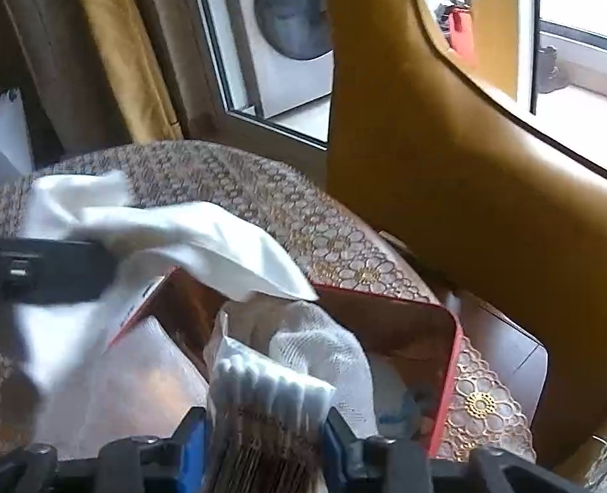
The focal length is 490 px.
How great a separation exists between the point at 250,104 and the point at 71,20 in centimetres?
74.9

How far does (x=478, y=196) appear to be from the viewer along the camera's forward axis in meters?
0.585

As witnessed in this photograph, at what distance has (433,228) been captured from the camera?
67.2 centimetres

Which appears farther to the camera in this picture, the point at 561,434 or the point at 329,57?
the point at 329,57

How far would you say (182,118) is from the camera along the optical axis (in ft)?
5.581

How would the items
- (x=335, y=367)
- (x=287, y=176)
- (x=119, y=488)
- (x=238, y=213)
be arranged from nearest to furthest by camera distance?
(x=119, y=488) < (x=335, y=367) < (x=238, y=213) < (x=287, y=176)

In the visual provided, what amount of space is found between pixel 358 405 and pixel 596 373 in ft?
1.385

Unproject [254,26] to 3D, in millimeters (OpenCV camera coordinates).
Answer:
(-165, -810, 1665)

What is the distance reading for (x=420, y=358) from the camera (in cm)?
26.3

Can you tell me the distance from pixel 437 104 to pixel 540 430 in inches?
18.08

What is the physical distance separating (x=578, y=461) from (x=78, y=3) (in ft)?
6.018

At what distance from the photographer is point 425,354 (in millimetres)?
259

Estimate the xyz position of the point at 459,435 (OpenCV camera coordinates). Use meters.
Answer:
(0.089, 0.103, 0.250)

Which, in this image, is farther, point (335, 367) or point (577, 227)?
point (577, 227)

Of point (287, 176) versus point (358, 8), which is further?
point (358, 8)

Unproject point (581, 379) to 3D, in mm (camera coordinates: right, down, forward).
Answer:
(339, 149, 507)

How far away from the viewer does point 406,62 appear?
0.644 m

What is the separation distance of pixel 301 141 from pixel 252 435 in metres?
1.306

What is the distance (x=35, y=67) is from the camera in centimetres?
154.4

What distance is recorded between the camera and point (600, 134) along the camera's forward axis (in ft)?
5.243

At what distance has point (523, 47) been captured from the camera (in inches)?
28.73

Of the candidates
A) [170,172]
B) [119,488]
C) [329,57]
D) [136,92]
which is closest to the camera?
[119,488]

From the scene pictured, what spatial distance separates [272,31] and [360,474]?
1845mm
